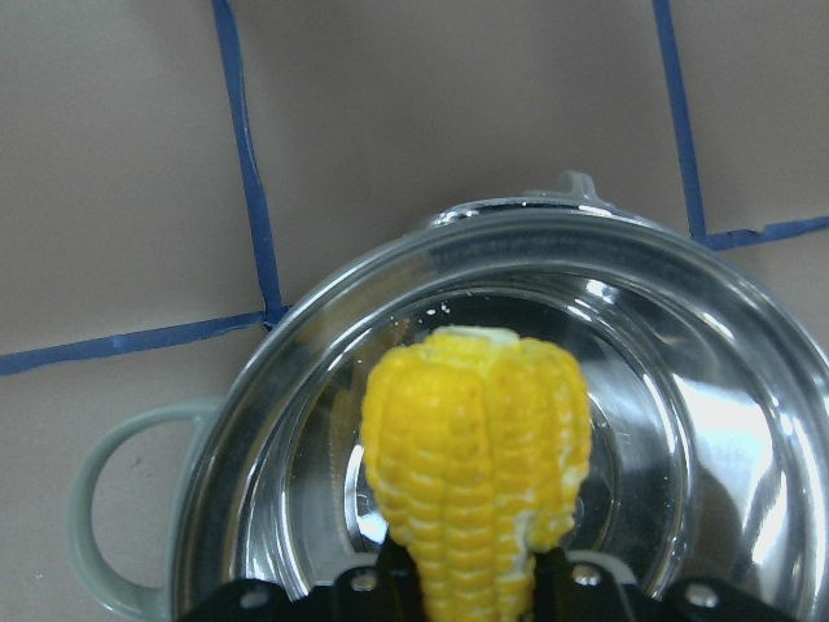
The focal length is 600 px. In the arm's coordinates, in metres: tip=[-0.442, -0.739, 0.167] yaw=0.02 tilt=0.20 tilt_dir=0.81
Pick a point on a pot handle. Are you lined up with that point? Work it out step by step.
Pot handle: pixel (131, 599)
Spot straight below the gripper: (464, 528)
Error right in the image: about -0.100 m
Error up in the image: about -0.029 m
Image right, in the arm's axes = (cos(yaw), sin(yaw)) = (cos(0.02), sin(0.02)) = (1.000, 0.020)
Image up, in the arm's axes = (-sin(yaw), cos(yaw)) = (-0.020, 1.000)
Move = error right * image right + error up * image up = -0.100 * (1.000, 0.020) + (-0.029) * (-0.020, 1.000) = (-0.099, -0.031) m
Goal = tip + move = (-0.442, -0.739) + (-0.099, -0.031) = (-0.541, -0.770) m
Length of the move = sqrt((-0.099)^2 + (-0.031)^2) = 0.104 m
Lined up (within 0.02 m)? 0.104 >= 0.02, so no
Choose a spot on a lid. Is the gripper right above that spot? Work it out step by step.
Lid: pixel (709, 394)
Spot straight below the gripper: (464, 528)
Error right in the image: about 0.117 m
Error up in the image: about 0.024 m
Image right, in the arm's axes = (cos(yaw), sin(yaw)) = (cos(0.02), sin(0.02)) = (1.000, 0.020)
Image up, in the arm's axes = (-sin(yaw), cos(yaw)) = (-0.020, 1.000)
Move = error right * image right + error up * image up = 0.117 * (1.000, 0.020) + 0.024 * (-0.020, 1.000) = (0.117, 0.026) m
Goal = tip + move = (-0.442, -0.739) + (0.117, 0.026) = (-0.325, -0.713) m
Length of the move = sqrt(0.117^2 + 0.026^2) = 0.120 m
Lined up (within 0.02 m)? 0.120 >= 0.02, so no
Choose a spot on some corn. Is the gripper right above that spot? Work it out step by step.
Corn: pixel (476, 428)
Spot straight below the gripper: (464, 528)
Error right in the image: about -0.004 m
Error up in the image: about 0.033 m
Image right, in the arm's axes = (cos(yaw), sin(yaw)) = (cos(0.02), sin(0.02)) = (1.000, 0.020)
Image up, in the arm's axes = (-sin(yaw), cos(yaw)) = (-0.020, 1.000)
Move = error right * image right + error up * image up = -0.004 * (1.000, 0.020) + 0.033 * (-0.020, 1.000) = (-0.005, 0.033) m
Goal = tip + move = (-0.442, -0.739) + (-0.005, 0.033) = (-0.447, -0.706) m
Length of the move = sqrt((-0.005)^2 + 0.033^2) = 0.033 m
Lined up (within 0.02 m)? 0.033 >= 0.02, so no
